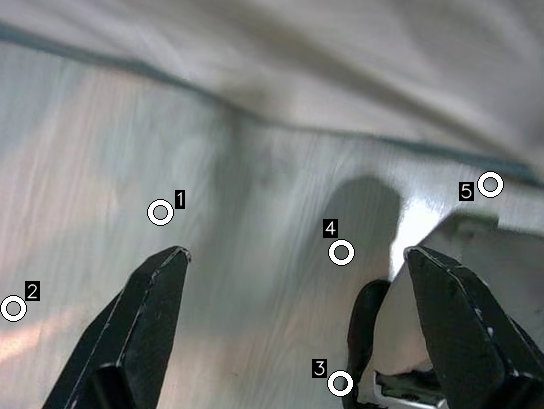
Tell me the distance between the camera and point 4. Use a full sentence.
Point 4 lies at roughly 53.7 centimetres from the camera.
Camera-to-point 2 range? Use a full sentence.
In this image, the depth of point 2 is roughly 58.0 centimetres.
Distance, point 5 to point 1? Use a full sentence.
The direct distance between point 5 and point 1 works out to 47.2 centimetres.
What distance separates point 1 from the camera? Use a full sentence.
The depth at point 1 is 55.8 centimetres.
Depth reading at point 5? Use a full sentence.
The camera's distance to point 5 comes out to 51.1 centimetres.
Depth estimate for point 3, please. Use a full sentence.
From the viewpoint of this photo, point 3 is 53.8 centimetres away.
